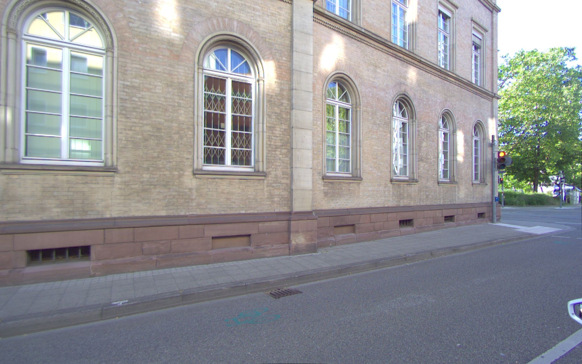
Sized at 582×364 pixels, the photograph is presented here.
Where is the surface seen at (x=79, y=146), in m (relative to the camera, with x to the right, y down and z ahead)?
(-4.01, -0.68, 5.60)

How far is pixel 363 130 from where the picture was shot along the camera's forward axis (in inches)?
350

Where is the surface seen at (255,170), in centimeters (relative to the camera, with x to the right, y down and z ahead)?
(-82, -29, 659)

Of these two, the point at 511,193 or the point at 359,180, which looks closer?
the point at 359,180

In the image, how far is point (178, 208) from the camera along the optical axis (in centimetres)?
581

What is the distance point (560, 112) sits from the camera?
26.1 metres

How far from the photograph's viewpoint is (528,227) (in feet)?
39.7

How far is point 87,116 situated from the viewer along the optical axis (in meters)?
5.36

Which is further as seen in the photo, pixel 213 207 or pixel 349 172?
pixel 349 172

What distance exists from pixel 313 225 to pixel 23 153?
562 cm

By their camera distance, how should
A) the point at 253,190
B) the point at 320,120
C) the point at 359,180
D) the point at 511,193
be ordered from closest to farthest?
the point at 253,190, the point at 320,120, the point at 359,180, the point at 511,193

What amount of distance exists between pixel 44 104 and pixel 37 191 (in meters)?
1.67

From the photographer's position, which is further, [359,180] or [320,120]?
[359,180]

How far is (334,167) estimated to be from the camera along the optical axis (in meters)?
8.48

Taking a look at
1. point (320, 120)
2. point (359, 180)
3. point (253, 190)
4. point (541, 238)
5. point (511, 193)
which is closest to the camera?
point (253, 190)

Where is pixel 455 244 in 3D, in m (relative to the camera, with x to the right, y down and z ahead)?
(4.45, 1.61, 8.21)

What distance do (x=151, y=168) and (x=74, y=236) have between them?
5.23 ft

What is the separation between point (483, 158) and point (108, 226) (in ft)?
50.2

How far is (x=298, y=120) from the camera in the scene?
698 cm

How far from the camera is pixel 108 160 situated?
5.28 meters

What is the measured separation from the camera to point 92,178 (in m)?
5.14

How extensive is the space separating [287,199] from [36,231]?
4508 millimetres

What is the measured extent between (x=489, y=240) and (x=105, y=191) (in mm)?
10265
